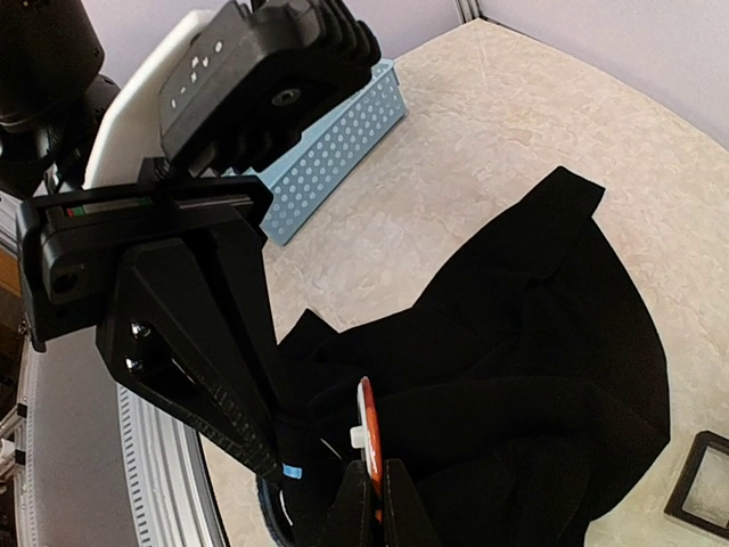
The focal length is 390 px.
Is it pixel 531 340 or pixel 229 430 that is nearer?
pixel 229 430

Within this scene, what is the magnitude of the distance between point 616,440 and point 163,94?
30.9 cm

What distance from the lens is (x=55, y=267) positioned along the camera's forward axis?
77mm

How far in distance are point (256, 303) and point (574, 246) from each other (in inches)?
12.32

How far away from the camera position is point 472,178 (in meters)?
0.424

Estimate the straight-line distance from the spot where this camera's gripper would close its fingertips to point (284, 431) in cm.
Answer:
2.9

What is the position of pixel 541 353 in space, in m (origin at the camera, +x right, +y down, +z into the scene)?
(0.136, 0.062, 0.278)

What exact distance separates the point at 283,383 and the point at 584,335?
269 mm

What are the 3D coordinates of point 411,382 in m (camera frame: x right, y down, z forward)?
(0.038, 0.092, 0.321)

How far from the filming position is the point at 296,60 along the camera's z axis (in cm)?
6.6

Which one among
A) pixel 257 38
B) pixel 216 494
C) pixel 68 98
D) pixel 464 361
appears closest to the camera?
pixel 257 38

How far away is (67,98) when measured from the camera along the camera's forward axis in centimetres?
10.8

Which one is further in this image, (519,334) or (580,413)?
(519,334)

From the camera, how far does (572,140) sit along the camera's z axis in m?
0.397

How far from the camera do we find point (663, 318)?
268 mm

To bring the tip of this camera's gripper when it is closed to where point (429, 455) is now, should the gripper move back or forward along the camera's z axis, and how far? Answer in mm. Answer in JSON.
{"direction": "forward", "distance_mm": 127}

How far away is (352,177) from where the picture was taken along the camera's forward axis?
503mm

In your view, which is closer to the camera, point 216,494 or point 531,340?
point 531,340

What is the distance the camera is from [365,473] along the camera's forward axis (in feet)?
0.269

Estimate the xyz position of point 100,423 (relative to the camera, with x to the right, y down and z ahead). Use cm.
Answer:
(-40.3, 22.5, 46.1)

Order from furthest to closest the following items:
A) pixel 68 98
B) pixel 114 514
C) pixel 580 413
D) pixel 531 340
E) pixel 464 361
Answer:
pixel 114 514 → pixel 464 361 → pixel 531 340 → pixel 580 413 → pixel 68 98

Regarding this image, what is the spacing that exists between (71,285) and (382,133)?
48.1cm

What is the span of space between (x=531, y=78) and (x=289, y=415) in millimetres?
557

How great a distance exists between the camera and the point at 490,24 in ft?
1.950

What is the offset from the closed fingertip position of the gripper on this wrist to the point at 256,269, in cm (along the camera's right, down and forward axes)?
(-3.7, -5.4, 3.0)

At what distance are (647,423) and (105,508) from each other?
2.047 ft

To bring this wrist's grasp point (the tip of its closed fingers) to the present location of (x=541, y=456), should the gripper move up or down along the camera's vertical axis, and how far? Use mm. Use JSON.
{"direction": "down", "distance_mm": 68}
